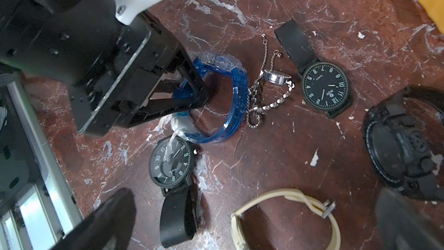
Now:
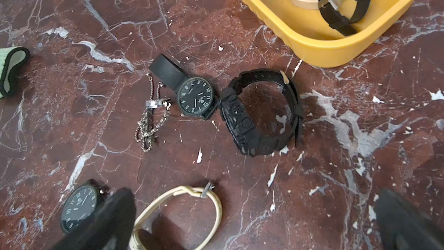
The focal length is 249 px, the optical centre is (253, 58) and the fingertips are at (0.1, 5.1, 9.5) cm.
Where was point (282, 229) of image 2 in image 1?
out of view
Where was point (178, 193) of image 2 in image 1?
[292, 199]
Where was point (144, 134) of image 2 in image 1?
[253, 107]
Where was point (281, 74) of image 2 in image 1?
out of view
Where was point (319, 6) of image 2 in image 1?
out of view
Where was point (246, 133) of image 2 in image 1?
[420, 177]
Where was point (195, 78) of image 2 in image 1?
[328, 64]
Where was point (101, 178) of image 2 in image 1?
[194, 135]
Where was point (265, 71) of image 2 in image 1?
[441, 93]
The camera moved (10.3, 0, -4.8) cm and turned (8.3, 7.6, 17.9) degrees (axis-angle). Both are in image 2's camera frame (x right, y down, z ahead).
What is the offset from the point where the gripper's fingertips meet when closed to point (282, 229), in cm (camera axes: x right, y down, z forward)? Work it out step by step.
Same point in image 1: out of view, so can't triangulate
Depth by eye: about 20.3 cm
Right of the camera: about 2.4 cm
Down from the camera: about 13.0 cm
Offset = (right, down, depth) - fingertips = (2.4, 13.0, 20.3) - (0.1, 5.1, 9.5) = (2.3, 7.9, 10.8) cm
Between the fingers? no
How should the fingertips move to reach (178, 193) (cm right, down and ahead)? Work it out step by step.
Same point in image 1: (292, 199)
Lens distortion: small
Without the rotation = (292, 199) rotated by (-8.3, -7.6, -17.9) degrees = (311, 231)
Disparity in x = 311 - 178 = 133 px
Pixels from centre = 311 - 253 = 58 px
Depth = (focal length * move right - pixels from centre * move ahead) / disparity = (249 * 10.3 - 58 * (-4.8)) / 133 = (2564.7 - (-278.4)) / 133 = 2843.1 / 133 = 21.4 cm
Right of the camera: about -6.5 cm
Down from the camera: about 10.9 cm
Offset = (right, down, depth) - fingertips = (-6.5, 10.9, 21.4) - (0.1, 5.1, 9.5) = (-6.6, 5.8, 11.9) cm
Between the fingers? no
